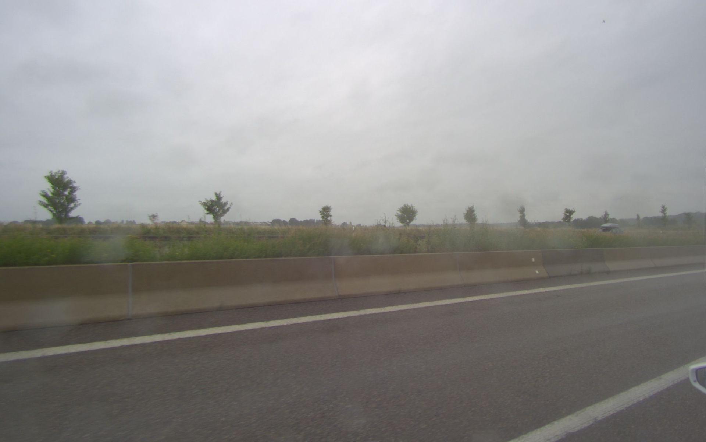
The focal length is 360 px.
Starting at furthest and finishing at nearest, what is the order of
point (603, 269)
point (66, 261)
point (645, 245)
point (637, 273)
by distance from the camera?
point (645, 245)
point (603, 269)
point (637, 273)
point (66, 261)

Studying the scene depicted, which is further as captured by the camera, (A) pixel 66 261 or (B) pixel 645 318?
(B) pixel 645 318

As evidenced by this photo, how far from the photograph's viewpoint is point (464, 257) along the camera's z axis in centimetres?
929

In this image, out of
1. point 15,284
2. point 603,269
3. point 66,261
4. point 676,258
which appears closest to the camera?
point 15,284

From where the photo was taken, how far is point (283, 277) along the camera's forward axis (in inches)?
271

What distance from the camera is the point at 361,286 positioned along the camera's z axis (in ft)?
24.7

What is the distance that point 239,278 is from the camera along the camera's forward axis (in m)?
6.42

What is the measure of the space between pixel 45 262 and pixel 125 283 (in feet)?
3.62

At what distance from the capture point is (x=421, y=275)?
8.45m

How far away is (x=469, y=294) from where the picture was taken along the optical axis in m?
7.58

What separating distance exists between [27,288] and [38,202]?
25984mm

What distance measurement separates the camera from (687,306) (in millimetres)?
6711

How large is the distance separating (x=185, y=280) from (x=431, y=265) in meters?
5.35

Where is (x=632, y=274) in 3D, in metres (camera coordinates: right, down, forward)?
(8.55, 1.51, 11.18)

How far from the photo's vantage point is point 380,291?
25.2 ft

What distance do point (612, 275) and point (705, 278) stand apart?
278cm

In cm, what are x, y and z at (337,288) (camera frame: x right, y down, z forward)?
(-37, 126, 729)

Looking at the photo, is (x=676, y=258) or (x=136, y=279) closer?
(x=136, y=279)

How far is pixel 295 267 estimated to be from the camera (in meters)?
6.99

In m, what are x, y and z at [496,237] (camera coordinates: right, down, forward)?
(4.67, 0.44, 11.99)

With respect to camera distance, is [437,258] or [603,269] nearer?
[437,258]

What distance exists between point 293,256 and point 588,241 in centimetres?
1180

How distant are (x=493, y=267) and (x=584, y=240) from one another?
5.12 m
